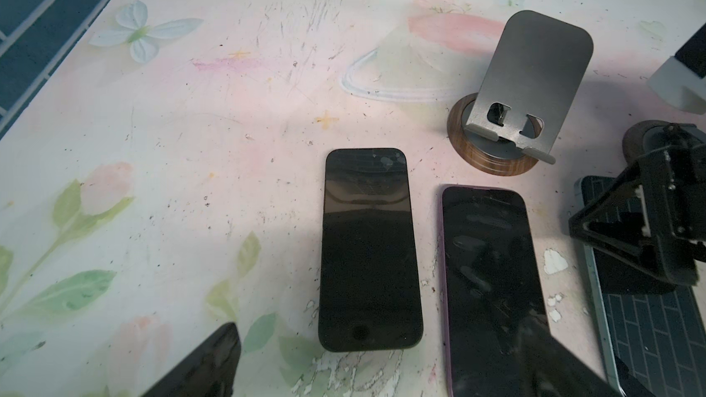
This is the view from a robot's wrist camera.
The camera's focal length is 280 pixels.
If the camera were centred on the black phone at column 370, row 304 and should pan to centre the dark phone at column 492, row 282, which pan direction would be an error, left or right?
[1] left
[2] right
[1]
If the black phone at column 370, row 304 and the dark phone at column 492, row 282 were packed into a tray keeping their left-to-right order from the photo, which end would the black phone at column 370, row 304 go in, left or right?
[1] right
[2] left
[2]
